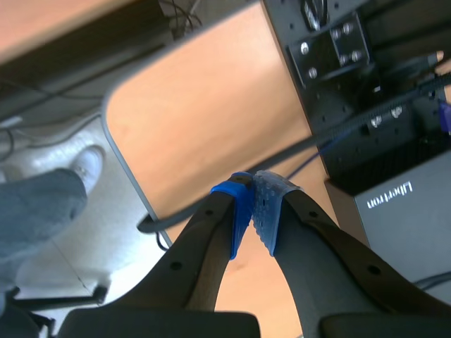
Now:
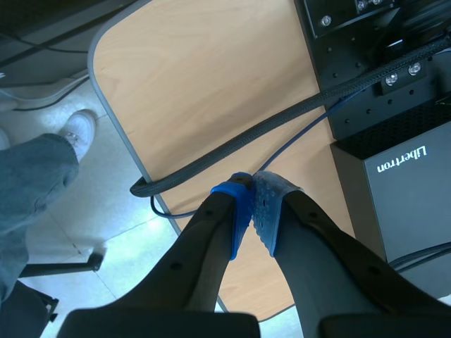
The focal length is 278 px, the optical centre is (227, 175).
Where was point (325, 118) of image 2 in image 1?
[318, 157]
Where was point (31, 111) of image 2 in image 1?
[43, 148]
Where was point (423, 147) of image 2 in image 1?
[409, 183]
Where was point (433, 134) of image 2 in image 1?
[417, 171]
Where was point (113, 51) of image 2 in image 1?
[124, 103]
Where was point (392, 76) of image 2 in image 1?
[377, 118]
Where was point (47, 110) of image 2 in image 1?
[58, 147]
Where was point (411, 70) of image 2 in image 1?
[393, 112]
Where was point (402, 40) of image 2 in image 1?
[382, 88]
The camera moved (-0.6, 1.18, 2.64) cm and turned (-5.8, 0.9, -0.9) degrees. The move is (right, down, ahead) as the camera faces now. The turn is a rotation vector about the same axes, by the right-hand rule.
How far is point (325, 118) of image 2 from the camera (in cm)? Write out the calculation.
Match in image 1: (318, 157)
Lens distortion: small
With the camera's turn undone = (318, 157) rotated by (5.8, -0.9, 0.9) degrees = (315, 130)
Parallax in y = 130 − 118 = 12 px
Pixels from centre = 130 − 175 = -45 px
Depth = (focal length × move down − pixels from centre × move ahead) / parallax = (278 × 1.18 − (-45) × 2.64) / 12 = (328.04 − (-118.8)) / 12 = 446.84 / 12 = 37.2 cm
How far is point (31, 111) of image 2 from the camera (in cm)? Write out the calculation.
Match in image 1: (43, 148)
Lens distortion: small
With the camera's turn undone = (43, 148) rotated by (5.8, -0.9, 0.9) degrees = (34, 116)
Parallax in y = 116 − 111 = 5 px, too small to triangulate
Estimated depth ≈ 98.1 cm
